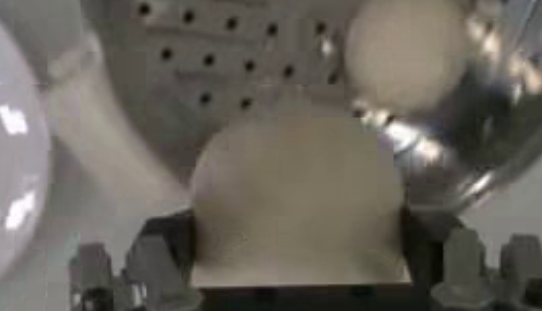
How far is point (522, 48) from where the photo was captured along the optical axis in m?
0.404

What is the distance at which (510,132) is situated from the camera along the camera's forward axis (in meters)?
0.394

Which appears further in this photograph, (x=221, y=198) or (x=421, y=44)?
(x=421, y=44)

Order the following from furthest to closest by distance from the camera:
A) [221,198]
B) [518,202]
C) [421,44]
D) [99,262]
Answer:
[518,202], [421,44], [221,198], [99,262]

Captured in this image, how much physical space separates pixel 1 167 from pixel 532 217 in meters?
0.515

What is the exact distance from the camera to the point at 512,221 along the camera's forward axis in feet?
2.303

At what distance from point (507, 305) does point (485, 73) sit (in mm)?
270

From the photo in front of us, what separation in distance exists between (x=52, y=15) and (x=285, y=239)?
0.331m

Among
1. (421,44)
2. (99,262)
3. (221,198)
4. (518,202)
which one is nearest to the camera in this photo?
(99,262)

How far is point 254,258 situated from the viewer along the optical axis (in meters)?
0.230

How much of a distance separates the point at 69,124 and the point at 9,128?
0.197m

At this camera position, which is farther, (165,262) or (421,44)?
(421,44)

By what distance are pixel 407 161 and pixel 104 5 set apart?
194mm

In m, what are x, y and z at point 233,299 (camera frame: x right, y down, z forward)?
(-0.009, 0.034, 0.170)

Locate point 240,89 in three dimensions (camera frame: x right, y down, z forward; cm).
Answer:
(-1.8, -3.9, 39.5)

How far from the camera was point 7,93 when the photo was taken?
48.5 centimetres

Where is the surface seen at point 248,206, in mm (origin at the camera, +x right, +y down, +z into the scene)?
(-7, 17, 231)

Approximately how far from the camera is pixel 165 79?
1.252 ft

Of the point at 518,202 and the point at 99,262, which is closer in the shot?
the point at 99,262

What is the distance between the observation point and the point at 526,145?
387 mm

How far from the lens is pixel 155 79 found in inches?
14.94

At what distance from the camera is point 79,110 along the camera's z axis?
0.321 metres

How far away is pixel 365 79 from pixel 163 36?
4.67 inches
